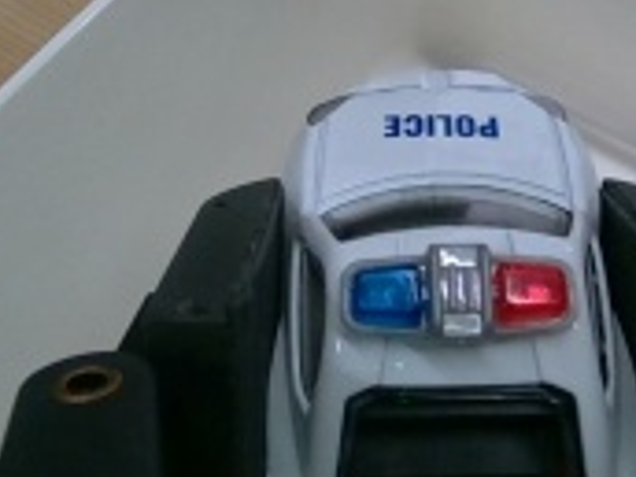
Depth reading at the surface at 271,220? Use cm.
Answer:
Around 9 centimetres.
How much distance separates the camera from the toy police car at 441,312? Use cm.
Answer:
8 centimetres.
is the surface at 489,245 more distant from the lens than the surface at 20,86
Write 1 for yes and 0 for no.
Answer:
0
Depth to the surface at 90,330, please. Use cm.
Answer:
21 centimetres or so.
